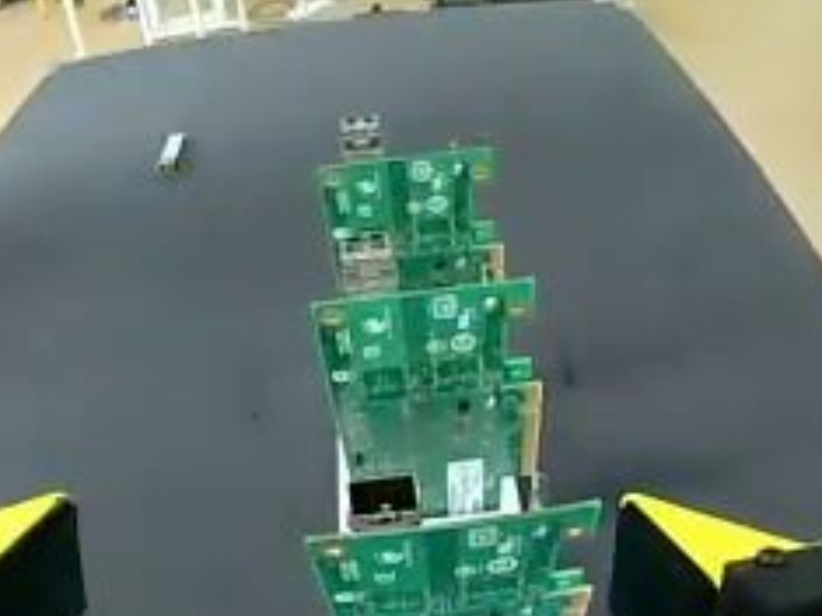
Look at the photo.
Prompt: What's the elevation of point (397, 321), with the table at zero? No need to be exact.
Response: 14 centimetres

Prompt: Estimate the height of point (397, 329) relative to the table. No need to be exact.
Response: 13 centimetres

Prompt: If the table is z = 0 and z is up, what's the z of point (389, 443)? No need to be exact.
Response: 8 centimetres

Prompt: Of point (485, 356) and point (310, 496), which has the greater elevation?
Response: Point (485, 356)

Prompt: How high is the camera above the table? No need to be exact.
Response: 28 centimetres

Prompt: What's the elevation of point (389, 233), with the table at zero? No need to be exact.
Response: 11 centimetres

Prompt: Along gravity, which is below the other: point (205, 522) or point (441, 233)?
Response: Point (205, 522)

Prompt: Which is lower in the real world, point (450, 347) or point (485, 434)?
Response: Point (485, 434)

